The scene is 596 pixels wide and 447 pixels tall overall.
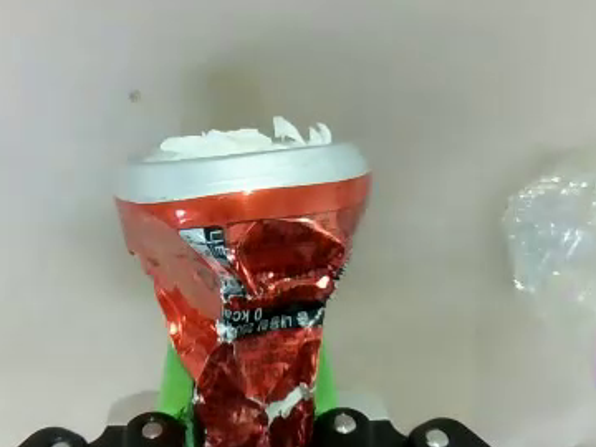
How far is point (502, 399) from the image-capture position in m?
0.256

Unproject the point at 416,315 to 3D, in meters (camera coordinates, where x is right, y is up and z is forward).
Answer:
(0.047, -0.036, 0.233)

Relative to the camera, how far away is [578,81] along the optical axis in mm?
212

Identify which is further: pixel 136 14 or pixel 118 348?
pixel 118 348

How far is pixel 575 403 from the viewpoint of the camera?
26.6 centimetres

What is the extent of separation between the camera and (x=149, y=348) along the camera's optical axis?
0.720 feet

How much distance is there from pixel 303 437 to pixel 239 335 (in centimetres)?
2.4

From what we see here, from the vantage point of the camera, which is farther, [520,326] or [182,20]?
[520,326]

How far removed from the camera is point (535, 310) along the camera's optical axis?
0.243m

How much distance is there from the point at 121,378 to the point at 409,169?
0.442 ft

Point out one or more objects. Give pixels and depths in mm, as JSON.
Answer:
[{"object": "crushed red can", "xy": [247, 295], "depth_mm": 98}]

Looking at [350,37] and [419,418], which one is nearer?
[350,37]

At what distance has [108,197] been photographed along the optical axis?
198 millimetres

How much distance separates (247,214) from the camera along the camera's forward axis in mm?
94

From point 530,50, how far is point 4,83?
18.7 cm

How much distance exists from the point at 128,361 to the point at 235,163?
15.0 centimetres

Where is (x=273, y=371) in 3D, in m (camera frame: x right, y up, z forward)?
(-0.004, -0.026, 0.103)

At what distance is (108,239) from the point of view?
20.3 cm
